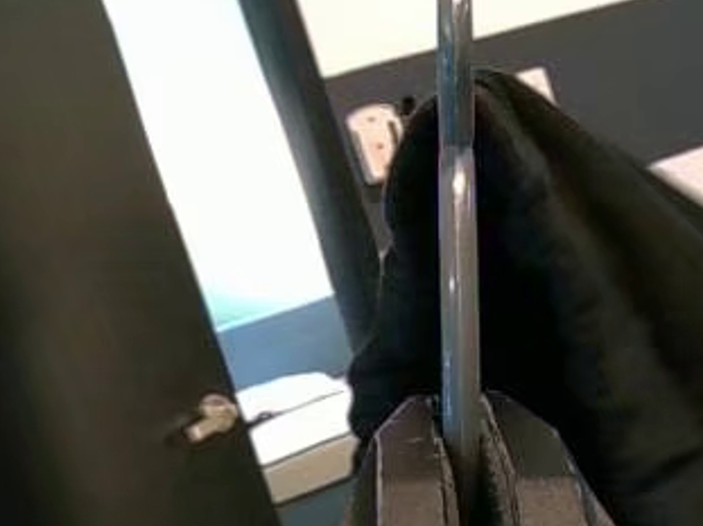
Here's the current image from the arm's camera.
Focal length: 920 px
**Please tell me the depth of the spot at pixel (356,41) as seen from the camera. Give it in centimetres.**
108.2

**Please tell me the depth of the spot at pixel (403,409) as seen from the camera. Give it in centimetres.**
9.2

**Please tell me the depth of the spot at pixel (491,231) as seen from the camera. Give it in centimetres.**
11.5

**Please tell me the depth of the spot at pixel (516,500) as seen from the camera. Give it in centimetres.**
7.8

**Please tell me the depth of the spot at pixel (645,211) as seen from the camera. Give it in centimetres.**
11.5

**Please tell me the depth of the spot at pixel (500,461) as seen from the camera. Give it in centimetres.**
8.4

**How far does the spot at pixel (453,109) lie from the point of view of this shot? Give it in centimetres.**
9.7

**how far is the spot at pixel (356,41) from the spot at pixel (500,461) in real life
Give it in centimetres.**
103.6

